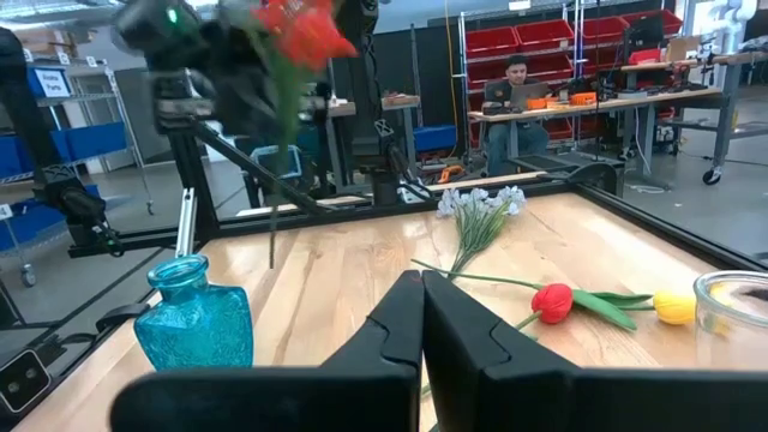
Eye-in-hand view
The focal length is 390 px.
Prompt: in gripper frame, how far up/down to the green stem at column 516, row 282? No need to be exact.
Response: down 0.18m

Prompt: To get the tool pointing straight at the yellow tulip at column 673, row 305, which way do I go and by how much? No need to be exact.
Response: right 0.25m / down 0.14m

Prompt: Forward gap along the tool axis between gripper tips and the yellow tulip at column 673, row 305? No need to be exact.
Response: around 0.20m

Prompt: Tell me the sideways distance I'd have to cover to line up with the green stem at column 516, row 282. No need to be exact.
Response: right 0.15m

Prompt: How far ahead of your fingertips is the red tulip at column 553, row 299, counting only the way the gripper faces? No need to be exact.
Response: around 0.23m

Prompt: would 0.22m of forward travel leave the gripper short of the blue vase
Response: no

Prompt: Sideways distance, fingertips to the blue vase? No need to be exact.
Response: left 0.15m

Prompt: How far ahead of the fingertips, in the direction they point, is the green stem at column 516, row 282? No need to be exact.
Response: around 0.31m

